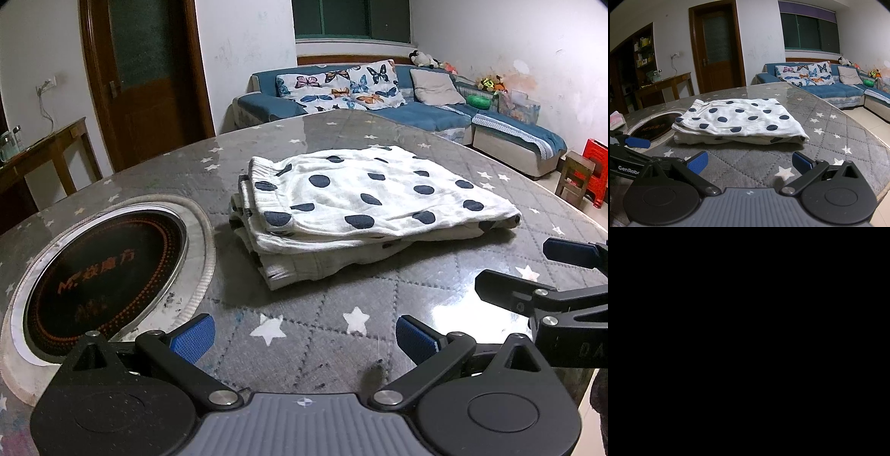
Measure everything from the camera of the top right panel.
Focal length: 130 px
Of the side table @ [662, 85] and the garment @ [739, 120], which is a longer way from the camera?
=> the side table
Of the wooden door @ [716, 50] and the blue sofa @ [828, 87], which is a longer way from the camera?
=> the wooden door
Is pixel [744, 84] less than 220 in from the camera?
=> yep
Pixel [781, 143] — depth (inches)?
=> roughly 8.7 in
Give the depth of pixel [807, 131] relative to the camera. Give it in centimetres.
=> roughly 24.2 cm
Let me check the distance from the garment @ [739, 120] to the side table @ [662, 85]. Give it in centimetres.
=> roughly 162.7 cm
